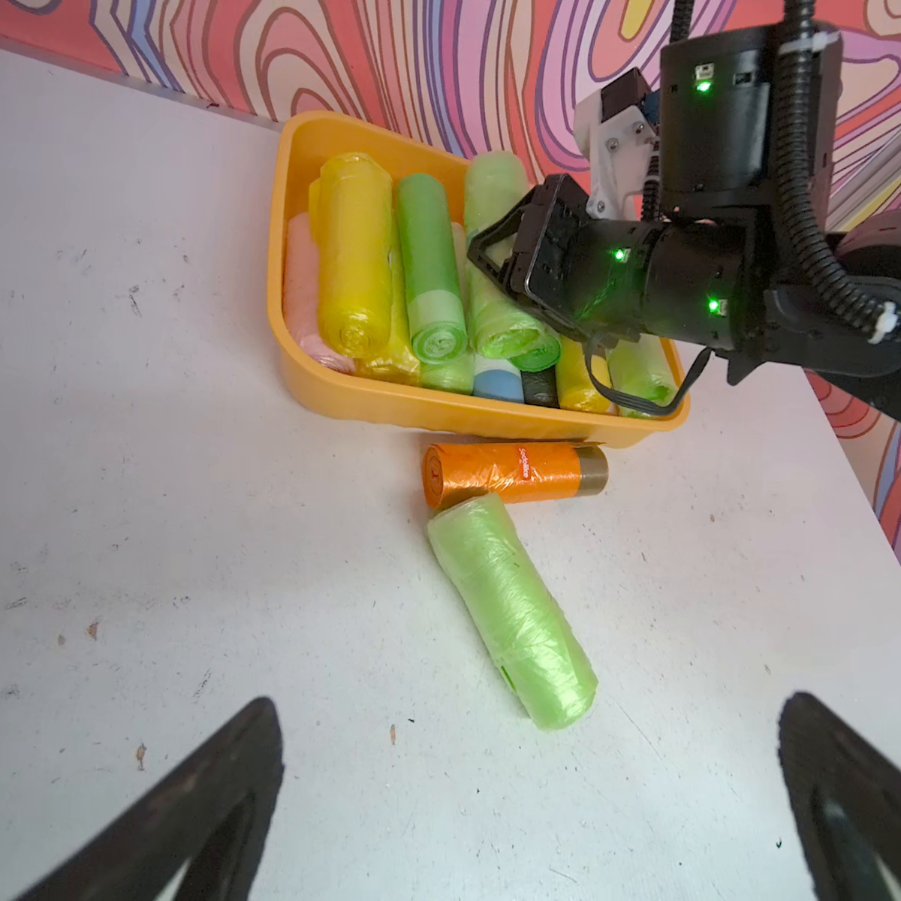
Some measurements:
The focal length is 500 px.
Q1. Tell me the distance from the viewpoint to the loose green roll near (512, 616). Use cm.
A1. 31.6 centimeters.

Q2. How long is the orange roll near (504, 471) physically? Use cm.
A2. 15.0 centimeters.

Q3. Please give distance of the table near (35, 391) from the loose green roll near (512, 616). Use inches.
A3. 11.9 inches.

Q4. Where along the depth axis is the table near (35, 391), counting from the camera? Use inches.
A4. 11.3 inches.

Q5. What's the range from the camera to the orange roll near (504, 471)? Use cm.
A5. 36.7 centimeters.

